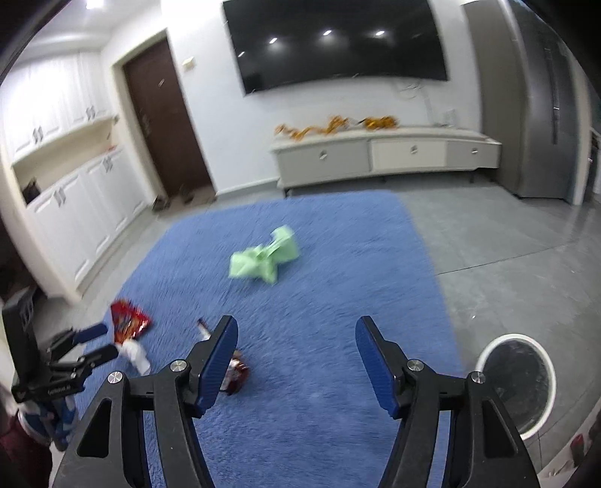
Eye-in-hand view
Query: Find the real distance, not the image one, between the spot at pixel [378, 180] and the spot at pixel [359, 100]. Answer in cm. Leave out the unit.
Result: 64
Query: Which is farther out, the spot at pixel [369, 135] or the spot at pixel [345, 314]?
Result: spot at pixel [369, 135]
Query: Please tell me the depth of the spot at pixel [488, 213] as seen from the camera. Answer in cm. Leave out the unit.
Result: 107
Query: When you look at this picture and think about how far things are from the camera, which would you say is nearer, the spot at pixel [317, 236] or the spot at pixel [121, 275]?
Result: spot at pixel [317, 236]
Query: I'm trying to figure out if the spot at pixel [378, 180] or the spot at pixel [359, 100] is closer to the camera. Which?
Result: spot at pixel [359, 100]
